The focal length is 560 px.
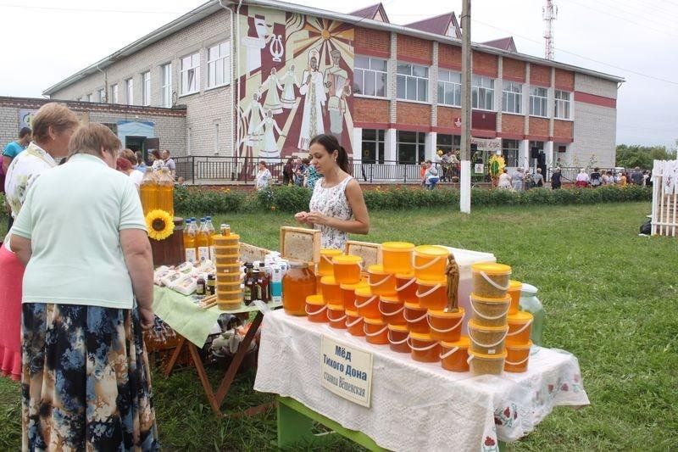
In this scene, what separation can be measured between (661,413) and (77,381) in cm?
381

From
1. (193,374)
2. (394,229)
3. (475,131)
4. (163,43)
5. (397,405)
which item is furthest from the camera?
(475,131)

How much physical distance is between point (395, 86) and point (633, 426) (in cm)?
2287

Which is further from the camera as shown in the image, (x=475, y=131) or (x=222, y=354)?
(x=475, y=131)

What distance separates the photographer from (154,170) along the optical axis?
427cm

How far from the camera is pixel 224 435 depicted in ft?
11.6

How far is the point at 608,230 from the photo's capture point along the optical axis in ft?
47.5

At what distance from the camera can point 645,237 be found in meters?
13.0

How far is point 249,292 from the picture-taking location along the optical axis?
3.35 m

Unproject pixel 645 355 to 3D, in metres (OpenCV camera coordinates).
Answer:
(2.75, 1.17, 5.01)

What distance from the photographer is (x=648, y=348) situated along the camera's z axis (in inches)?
205

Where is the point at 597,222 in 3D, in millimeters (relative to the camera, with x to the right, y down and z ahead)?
(7552, -99, 16250)

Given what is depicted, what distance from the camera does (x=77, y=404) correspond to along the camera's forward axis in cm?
250

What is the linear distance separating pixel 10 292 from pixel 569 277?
23.5 feet

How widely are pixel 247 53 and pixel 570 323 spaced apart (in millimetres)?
17627

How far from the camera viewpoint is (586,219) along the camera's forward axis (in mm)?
17156

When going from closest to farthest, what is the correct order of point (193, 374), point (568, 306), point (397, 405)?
point (397, 405), point (193, 374), point (568, 306)

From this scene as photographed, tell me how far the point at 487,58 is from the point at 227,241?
95.2 feet

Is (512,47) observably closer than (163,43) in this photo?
No

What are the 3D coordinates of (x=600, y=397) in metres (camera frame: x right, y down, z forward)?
(1.97, 1.29, 4.20)

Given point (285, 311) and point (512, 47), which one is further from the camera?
point (512, 47)

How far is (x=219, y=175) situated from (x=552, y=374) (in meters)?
19.1

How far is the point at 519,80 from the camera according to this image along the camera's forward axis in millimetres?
31312
